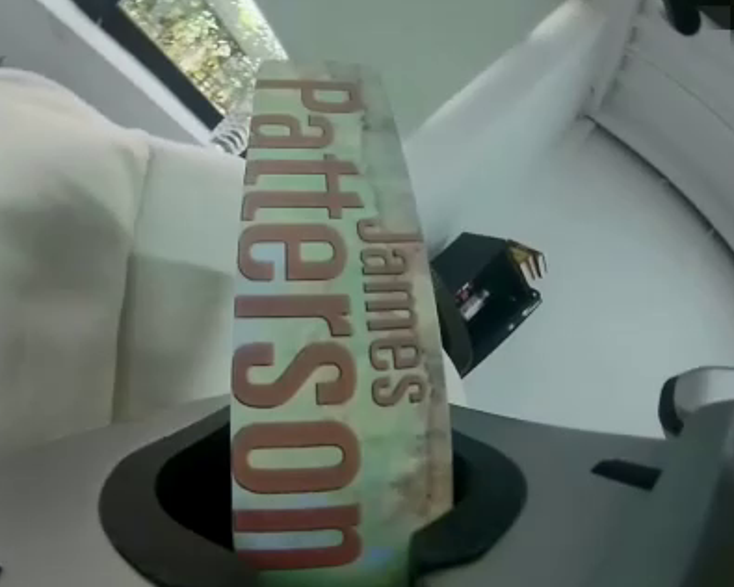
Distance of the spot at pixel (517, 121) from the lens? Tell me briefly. Depth: 114.2 centimeters.
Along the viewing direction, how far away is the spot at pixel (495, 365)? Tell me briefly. Roughly 173.2 centimeters from the viewpoint.
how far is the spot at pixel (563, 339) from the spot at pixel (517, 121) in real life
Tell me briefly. Around 129.2 centimeters.
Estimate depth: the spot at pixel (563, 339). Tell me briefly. 165.3 centimeters from the camera.
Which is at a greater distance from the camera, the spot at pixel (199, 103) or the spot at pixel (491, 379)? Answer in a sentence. The spot at pixel (491, 379) is further.
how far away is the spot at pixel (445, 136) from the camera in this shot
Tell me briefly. Depth: 96.2 centimeters.
